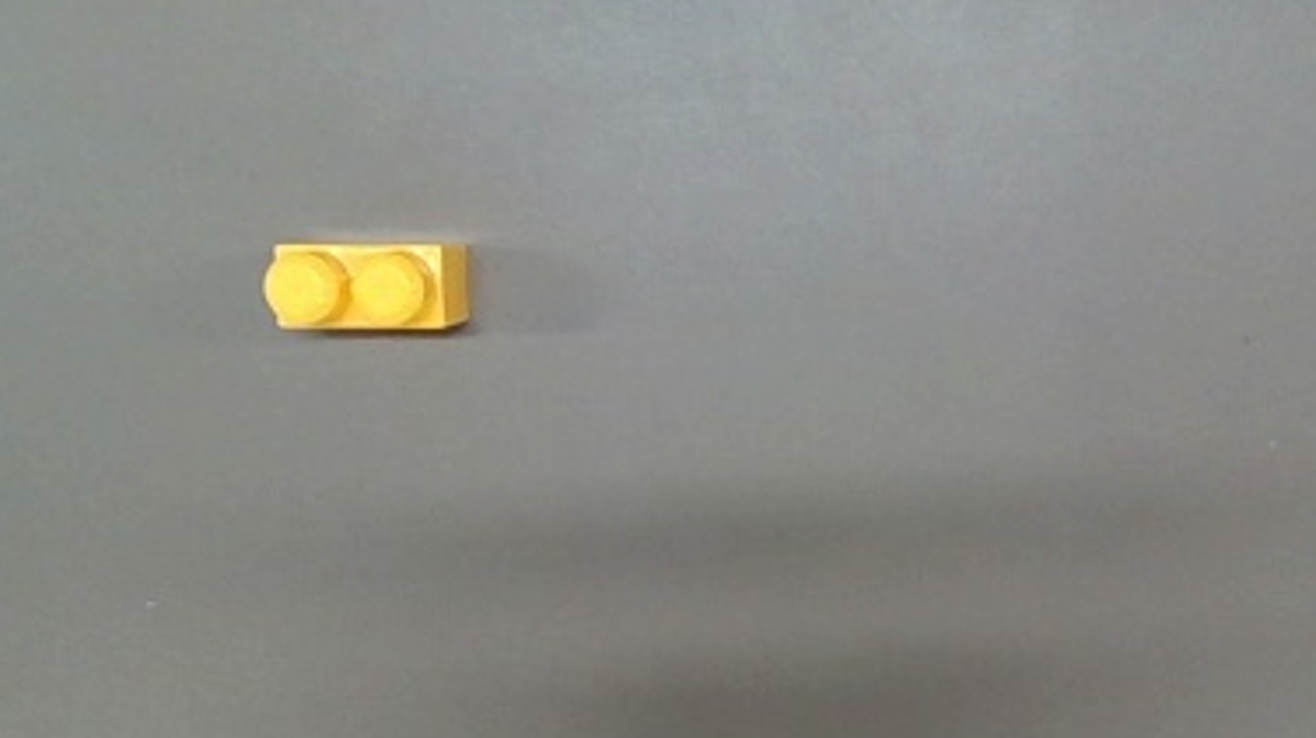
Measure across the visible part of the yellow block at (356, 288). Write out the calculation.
Physical span ≈ 7.2 cm
Edges: (264, 288), (467, 288)
Span in the image = 467 - 264 = 203 px
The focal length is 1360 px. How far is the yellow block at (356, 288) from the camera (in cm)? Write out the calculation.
Depth = focal length · physical span / span in the image = 1360 · 7.2 / 203 = 48.2 cm
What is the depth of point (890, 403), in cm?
55.2
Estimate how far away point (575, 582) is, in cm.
56.0
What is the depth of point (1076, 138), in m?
0.537
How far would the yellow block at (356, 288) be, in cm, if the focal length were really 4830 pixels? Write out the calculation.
Depth = focal length · physical span / span in the image = 4830 · 7.2 / 203 = 171.3 cm
